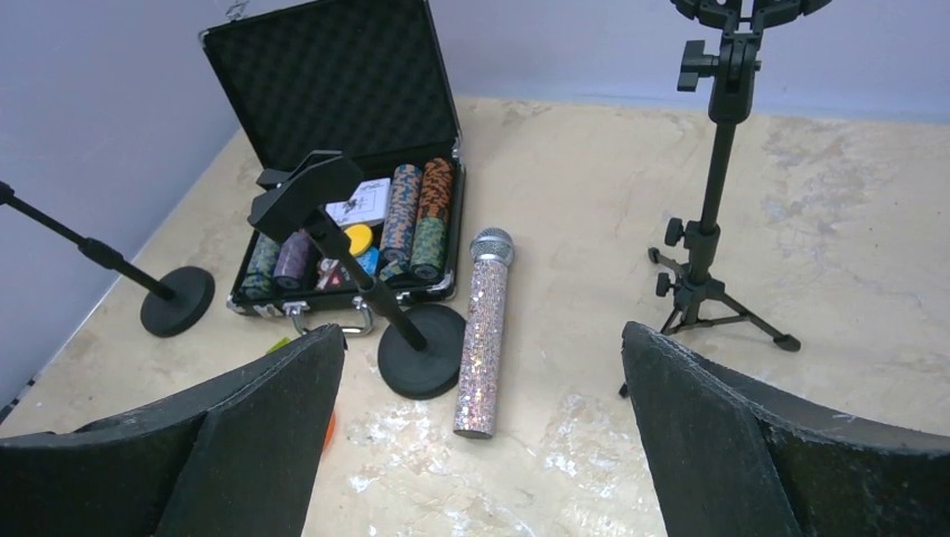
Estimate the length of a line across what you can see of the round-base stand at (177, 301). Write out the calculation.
Real size ≈ 10.6 cm
Edges: (151, 332), (204, 271)
Size in pixels = √((204 - 151)² + (332 - 271)²) = 81 px
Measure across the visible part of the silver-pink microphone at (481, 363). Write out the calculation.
Real size ≈ 22.7 cm
Edges: (474, 438), (494, 229)
Size in pixels = √((494 - 474)² + (438 - 229)²) = 210 px
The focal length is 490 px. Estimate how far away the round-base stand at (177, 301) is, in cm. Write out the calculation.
Distance from the camera = focal length · real size / size in pixels = 490 · 10.6 / 81 = 64.1 cm
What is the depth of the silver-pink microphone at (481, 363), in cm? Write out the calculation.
Distance from the camera = focal length · real size / size in pixels = 490 · 22.7 / 210 = 53.0 cm
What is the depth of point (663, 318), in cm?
49.4
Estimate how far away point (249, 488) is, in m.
0.092
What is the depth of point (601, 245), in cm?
55.8
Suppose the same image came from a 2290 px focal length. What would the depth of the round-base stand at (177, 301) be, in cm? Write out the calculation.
Distance from the camera = focal length · real size / size in pixels = 2290 · 10.6 / 81 = 299.7 cm
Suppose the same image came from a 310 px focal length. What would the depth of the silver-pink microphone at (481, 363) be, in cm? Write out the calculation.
Distance from the camera = focal length · real size / size in pixels = 310 · 22.7 / 210 = 33.5 cm
